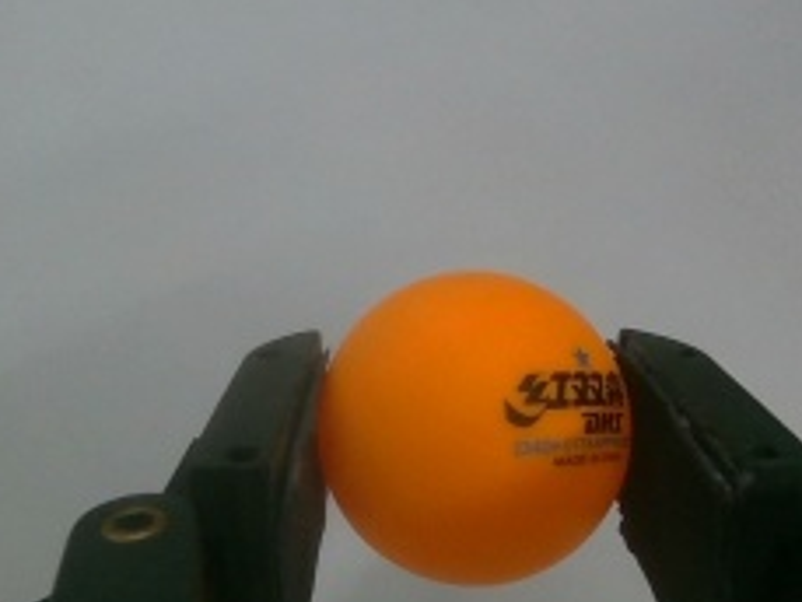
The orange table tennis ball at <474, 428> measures 0.03 m across.
